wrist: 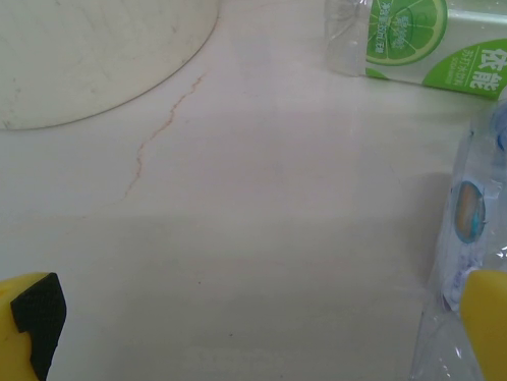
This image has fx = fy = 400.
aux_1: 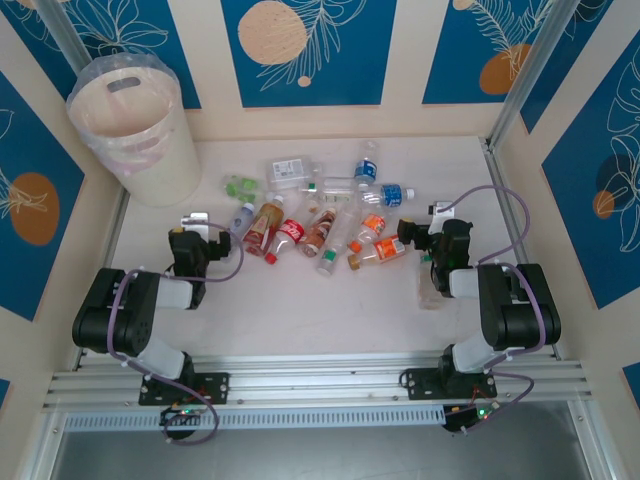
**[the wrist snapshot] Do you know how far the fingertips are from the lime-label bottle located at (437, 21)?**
My estimate: 6.0 inches.

